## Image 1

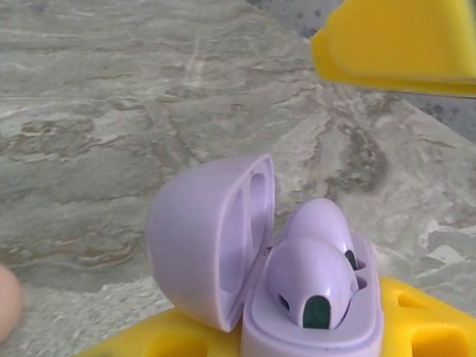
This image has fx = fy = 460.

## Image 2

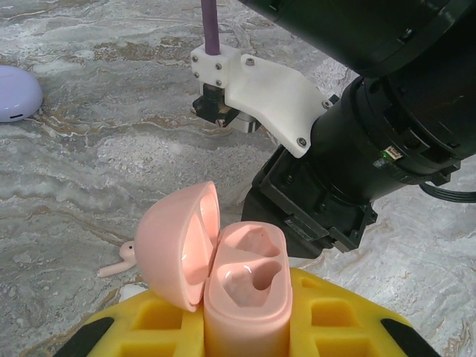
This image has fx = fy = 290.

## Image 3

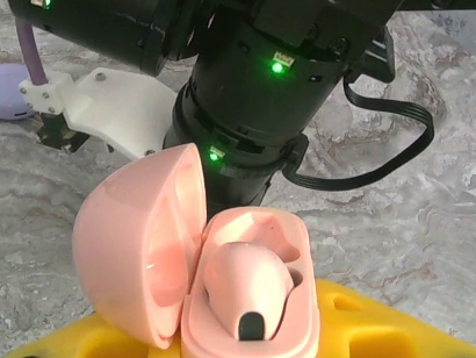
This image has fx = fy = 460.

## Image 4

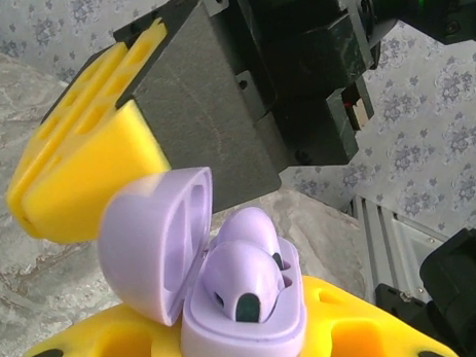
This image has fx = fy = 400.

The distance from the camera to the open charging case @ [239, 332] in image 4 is two inches.
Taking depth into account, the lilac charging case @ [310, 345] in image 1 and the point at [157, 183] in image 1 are twelve inches apart.
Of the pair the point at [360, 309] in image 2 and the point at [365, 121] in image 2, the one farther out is the point at [365, 121] in image 2.
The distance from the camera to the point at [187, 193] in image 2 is three inches.
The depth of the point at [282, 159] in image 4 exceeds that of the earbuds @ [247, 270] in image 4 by three inches.
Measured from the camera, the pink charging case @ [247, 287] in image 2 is three inches away.
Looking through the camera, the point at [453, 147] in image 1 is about twenty inches away.
